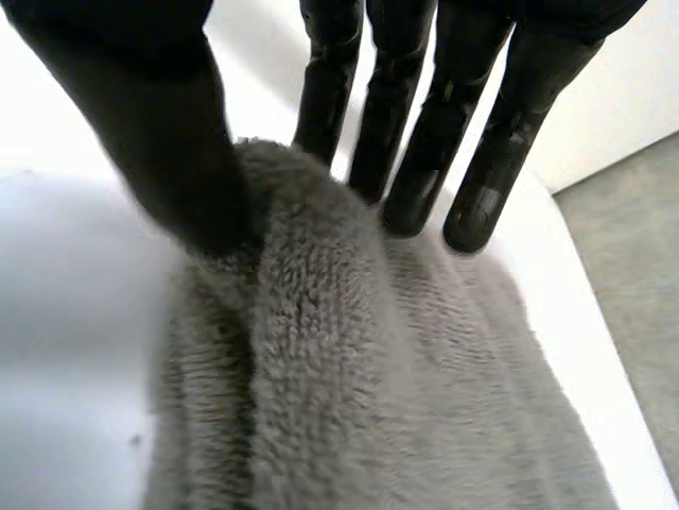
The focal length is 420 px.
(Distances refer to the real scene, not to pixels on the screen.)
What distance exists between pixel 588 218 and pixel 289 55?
0.625 metres

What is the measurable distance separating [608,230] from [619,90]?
0.235 m

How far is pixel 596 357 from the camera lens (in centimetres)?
58.1

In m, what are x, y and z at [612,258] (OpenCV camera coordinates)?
(0.477, 0.012, 0.714)

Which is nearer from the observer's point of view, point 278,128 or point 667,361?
point 278,128

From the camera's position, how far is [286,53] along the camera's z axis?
49.1 cm

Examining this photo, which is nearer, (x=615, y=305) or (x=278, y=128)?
(x=278, y=128)

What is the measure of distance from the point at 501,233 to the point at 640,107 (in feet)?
1.161

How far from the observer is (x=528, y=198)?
71.9cm

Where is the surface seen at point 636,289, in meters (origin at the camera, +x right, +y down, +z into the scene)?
(0.481, 0.061, 0.664)

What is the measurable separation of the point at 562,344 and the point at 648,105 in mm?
442

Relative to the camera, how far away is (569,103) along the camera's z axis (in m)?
0.675

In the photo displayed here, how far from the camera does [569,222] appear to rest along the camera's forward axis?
2.625ft

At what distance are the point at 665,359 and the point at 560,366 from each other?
217mm

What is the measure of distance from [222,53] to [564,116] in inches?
22.38

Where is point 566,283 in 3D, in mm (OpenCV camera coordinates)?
(359, 49, 649)

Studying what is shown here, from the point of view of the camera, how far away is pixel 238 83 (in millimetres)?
420

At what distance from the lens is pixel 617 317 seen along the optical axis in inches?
26.21

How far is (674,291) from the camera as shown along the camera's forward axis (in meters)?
0.625

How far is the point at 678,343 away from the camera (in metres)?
0.594
